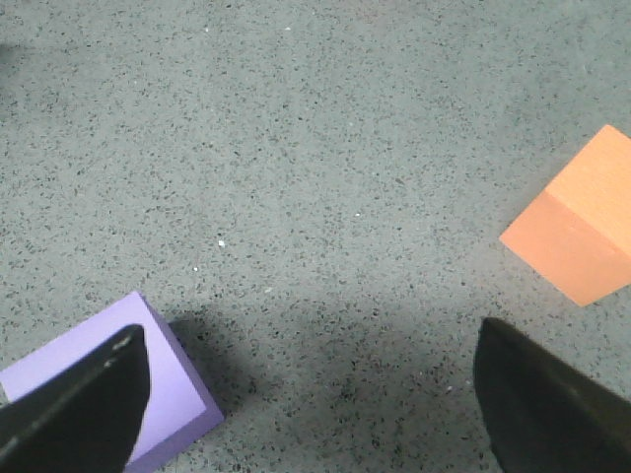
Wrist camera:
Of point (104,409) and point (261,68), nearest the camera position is point (104,409).
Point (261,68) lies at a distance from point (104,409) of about 11 in.
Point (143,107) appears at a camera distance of 13 in.
